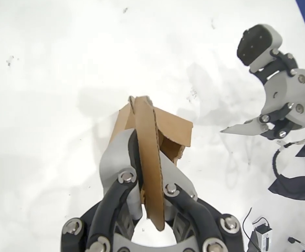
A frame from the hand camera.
Is the small adapter @ 262,234 more in the foreground than the carton @ 149,166? Yes or no?
no

From the camera's point of view, is the spot at 265,173 or the spot at 88,193 farther away?
Probably the spot at 265,173.

Camera-to-spot at 243,94 range? No need to be exact.
I'd estimate 0.32 m.

Which is the closer of the two, the spot at 261,211 or the spot at 48,119?
That's the spot at 48,119.

So how far away from us is the spot at 191,49 in this picture? No need to be exact.
Approximately 0.29 m.

Let me know the depth of the spot at 12,33. No need to be exact.
Around 0.20 m.

How far is the carton @ 149,166 from the small adapter @ 262,234? No need to be exact.
Roughly 1.64 m in a straight line.

